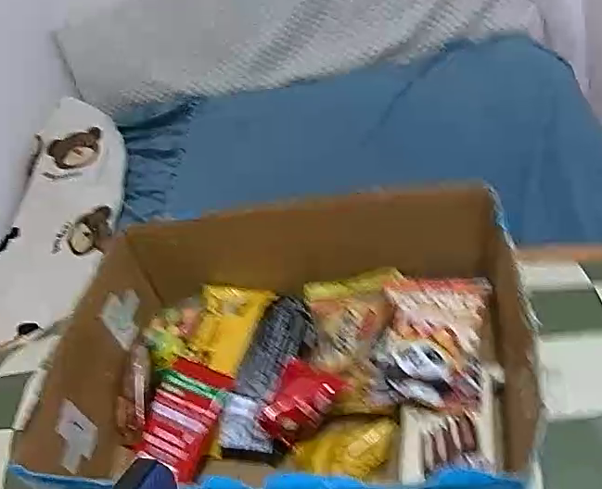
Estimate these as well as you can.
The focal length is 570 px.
Prompt: Tell me by how much the spot at 555,15 is farther from the camera than the spot at 514,346. Measure in cm. Round it. Answer in JSON.
Response: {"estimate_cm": 110}

Prompt: quick q: the spot at 362,448 farther from cam than the spot at 384,173? Answer in JSON.
Response: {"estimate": false}

Prompt: How far back from the lens is the spot at 394,77, in cm? Round it. Answer in JSON.
Response: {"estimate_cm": 146}

